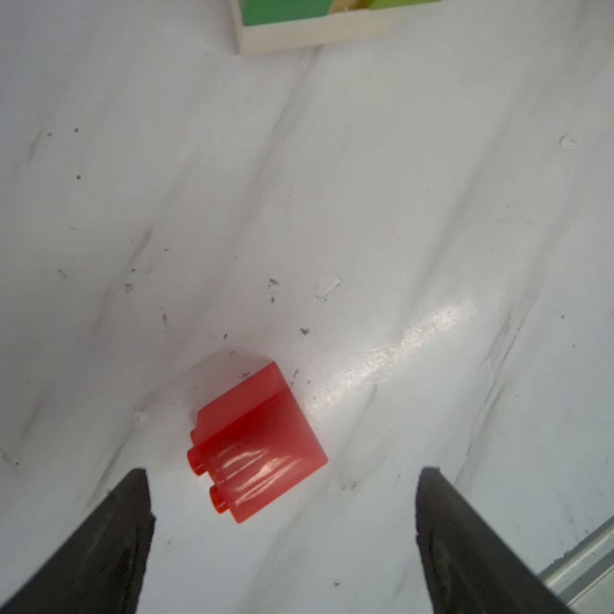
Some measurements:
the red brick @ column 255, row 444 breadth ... 37 mm
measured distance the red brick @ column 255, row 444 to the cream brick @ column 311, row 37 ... 146 mm
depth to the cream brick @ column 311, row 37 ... 149 mm
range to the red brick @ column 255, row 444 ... 130 mm
